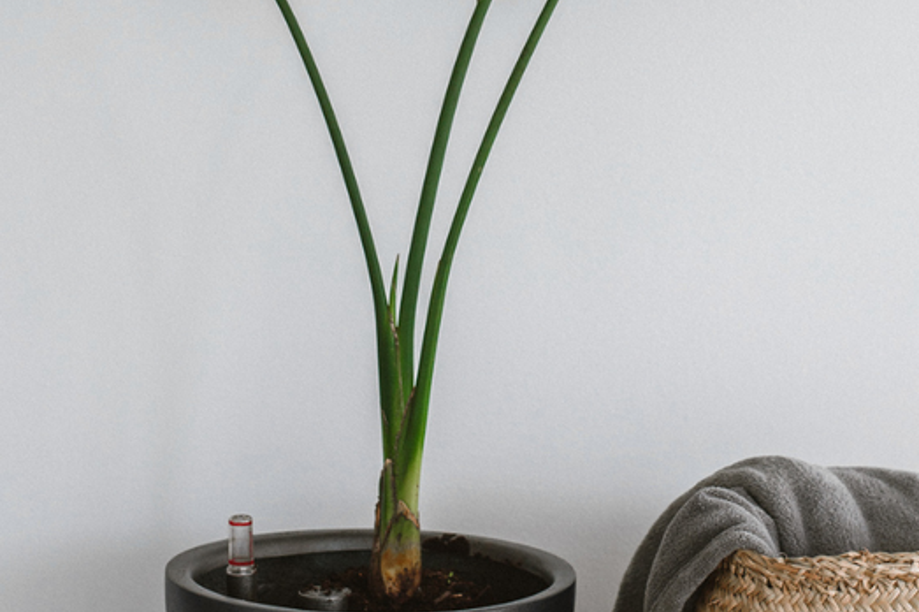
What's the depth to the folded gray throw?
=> 935 mm
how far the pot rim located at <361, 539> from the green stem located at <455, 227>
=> 193 mm
